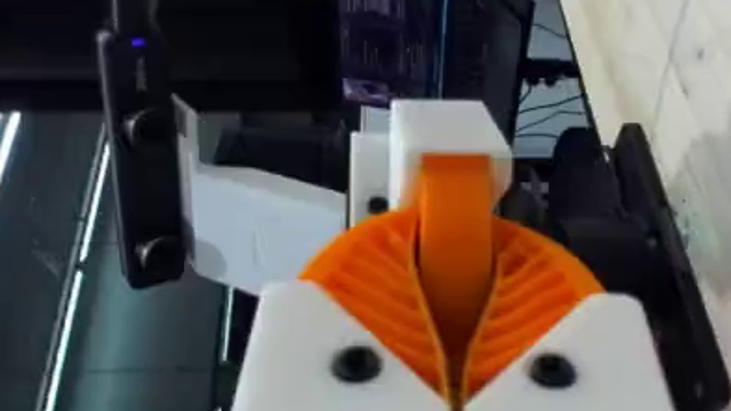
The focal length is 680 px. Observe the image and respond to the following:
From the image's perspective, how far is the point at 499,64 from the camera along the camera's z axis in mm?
986

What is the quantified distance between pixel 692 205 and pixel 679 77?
0.08m

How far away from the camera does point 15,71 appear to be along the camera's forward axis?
3265 millimetres

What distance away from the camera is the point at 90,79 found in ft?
10.73

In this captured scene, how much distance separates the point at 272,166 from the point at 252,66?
3.13 m

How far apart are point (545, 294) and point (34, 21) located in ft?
12.45

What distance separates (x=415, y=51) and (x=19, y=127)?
2836mm

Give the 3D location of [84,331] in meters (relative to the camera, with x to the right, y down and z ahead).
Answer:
(-1.127, 0.510, 2.919)

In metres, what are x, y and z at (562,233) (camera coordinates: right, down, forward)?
(0.118, 0.017, 0.397)

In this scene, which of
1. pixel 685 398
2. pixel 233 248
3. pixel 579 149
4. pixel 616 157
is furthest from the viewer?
pixel 579 149

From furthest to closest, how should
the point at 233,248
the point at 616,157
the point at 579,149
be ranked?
1. the point at 579,149
2. the point at 616,157
3. the point at 233,248

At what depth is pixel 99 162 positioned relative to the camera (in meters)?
3.34

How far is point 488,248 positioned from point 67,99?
3531 millimetres

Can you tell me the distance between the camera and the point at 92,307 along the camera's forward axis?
9.758 feet

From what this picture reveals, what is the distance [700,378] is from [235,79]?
3.14m

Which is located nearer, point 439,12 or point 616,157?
point 616,157

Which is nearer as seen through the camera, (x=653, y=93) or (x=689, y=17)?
(x=689, y=17)

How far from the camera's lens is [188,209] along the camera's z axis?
0.34 m

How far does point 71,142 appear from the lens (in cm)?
338.4

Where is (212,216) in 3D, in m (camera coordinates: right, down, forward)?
(-0.071, 0.005, 0.330)

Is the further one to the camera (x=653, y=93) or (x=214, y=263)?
(x=653, y=93)

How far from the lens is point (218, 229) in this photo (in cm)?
33.0

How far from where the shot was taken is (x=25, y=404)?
8.928ft
